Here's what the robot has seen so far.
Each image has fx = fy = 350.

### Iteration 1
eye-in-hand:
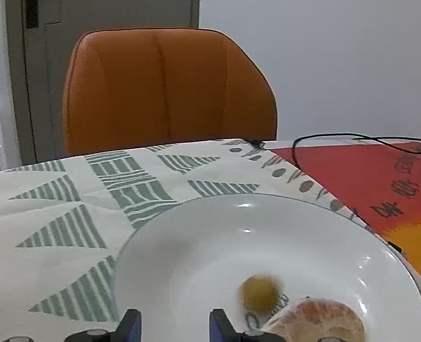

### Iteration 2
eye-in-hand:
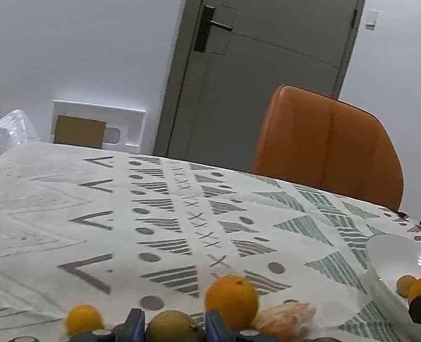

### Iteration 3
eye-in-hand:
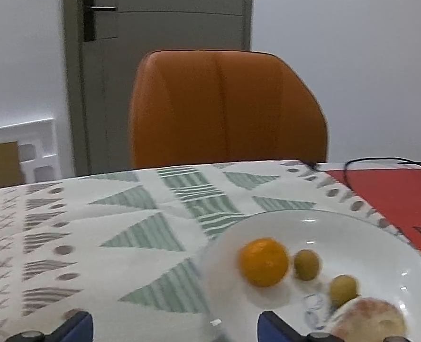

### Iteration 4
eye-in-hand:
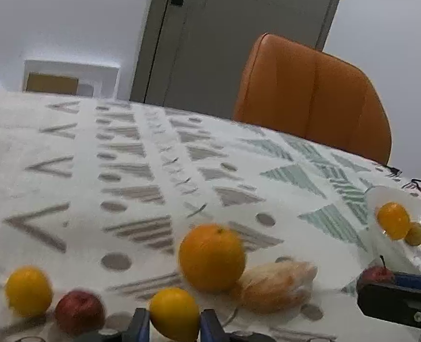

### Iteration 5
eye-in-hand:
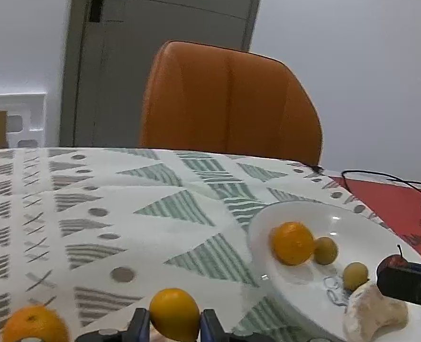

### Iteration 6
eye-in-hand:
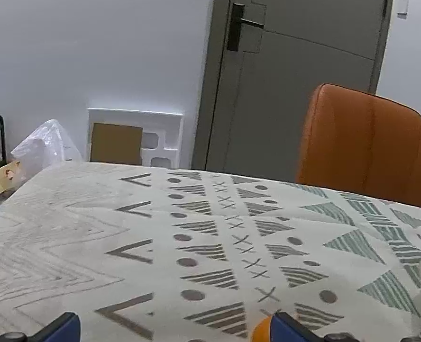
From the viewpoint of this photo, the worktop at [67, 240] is 31.4 cm away.
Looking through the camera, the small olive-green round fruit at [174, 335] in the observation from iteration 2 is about 12.1 cm away.
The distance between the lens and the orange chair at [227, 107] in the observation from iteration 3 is 79.8 cm.
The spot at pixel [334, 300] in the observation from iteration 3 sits 25.0 cm from the camera.
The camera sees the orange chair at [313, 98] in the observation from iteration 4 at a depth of 84.6 cm.
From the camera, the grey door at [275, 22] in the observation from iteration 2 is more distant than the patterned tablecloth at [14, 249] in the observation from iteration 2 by 138.1 cm.
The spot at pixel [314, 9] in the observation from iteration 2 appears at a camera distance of 163.5 cm.
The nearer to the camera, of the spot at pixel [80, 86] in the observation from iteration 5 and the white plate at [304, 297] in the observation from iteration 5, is the white plate at [304, 297] in the observation from iteration 5.
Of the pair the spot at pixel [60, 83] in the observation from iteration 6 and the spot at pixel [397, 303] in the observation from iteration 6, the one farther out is the spot at pixel [60, 83] in the observation from iteration 6.
